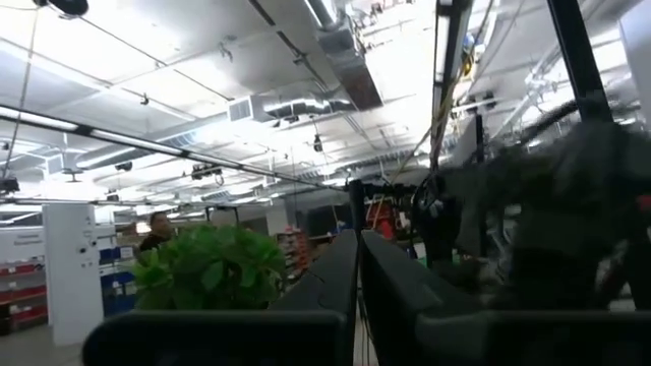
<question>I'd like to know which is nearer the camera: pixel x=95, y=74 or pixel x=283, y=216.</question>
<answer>Pixel x=95, y=74.</answer>
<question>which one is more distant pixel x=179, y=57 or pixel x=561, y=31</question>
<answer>Pixel x=179, y=57.</answer>
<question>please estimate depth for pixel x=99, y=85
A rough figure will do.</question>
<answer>8 ft.</answer>
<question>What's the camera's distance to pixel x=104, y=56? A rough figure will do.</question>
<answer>7 ft.</answer>
